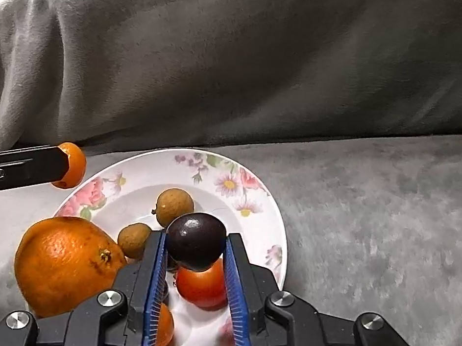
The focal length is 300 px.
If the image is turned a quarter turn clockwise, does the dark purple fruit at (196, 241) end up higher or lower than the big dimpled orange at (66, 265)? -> Lower
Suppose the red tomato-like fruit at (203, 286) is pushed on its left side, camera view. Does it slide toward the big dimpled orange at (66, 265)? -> No
